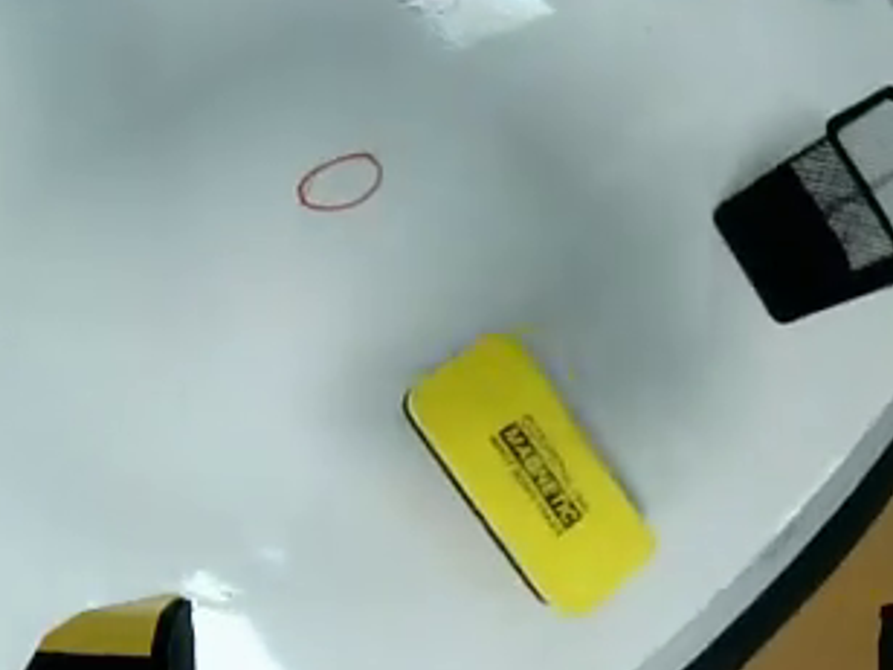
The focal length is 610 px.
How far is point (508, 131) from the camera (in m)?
0.280
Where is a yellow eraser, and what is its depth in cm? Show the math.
Position in the image: (511, 448)
Edges: (452, 360), (611, 593)
Apparent size = sqrt((611 - 452)^2 + (593 - 360)^2) = 282 px
Real size: about 10.9 cm
Distance from the camera = focal length * real size / apparent size = 610 * 10.9 / 282 = 23.6 cm
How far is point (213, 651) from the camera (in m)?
0.198
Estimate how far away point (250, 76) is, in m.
0.247
